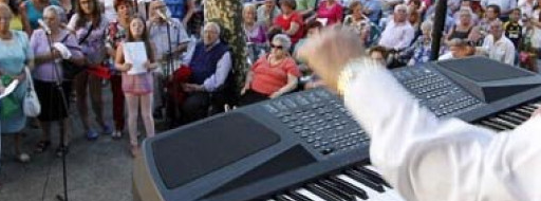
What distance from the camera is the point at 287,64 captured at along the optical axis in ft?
20.8

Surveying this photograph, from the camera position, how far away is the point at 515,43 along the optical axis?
318 inches

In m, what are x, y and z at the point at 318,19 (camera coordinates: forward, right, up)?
(8.79, 0.57, 0.95)

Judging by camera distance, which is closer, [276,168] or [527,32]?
[276,168]

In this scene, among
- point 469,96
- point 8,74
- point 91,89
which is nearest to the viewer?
point 469,96

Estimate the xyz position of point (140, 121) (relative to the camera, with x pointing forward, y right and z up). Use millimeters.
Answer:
(6918, -1195, -188)

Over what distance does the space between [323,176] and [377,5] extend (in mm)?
8028

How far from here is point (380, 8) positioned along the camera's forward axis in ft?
31.9

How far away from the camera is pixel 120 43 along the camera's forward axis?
6.19 m

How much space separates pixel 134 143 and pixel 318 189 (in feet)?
14.9

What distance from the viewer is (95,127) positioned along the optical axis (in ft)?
22.0

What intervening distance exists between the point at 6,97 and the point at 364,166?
4.20m

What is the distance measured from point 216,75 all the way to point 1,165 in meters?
1.88

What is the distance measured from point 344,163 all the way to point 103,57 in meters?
4.85

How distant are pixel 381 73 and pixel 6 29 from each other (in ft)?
16.1

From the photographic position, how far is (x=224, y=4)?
7.21 metres

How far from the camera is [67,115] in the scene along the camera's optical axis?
593 centimetres

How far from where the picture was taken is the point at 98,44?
6.43 m

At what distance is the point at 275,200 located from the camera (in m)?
1.76

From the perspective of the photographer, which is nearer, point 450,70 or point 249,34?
point 450,70

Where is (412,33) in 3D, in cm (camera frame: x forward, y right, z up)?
(803, 153, 72)

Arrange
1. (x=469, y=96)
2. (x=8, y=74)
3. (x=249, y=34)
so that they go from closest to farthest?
(x=469, y=96)
(x=8, y=74)
(x=249, y=34)

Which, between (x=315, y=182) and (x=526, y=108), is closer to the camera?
(x=315, y=182)
